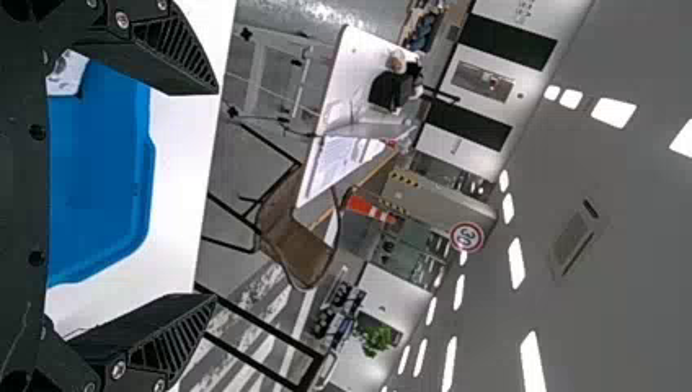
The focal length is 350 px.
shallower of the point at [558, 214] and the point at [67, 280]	The point at [67, 280].
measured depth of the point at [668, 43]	12.6ft.
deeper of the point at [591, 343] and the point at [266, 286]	The point at [266, 286].
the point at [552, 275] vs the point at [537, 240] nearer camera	The point at [552, 275].
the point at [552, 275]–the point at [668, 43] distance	9.3ft.
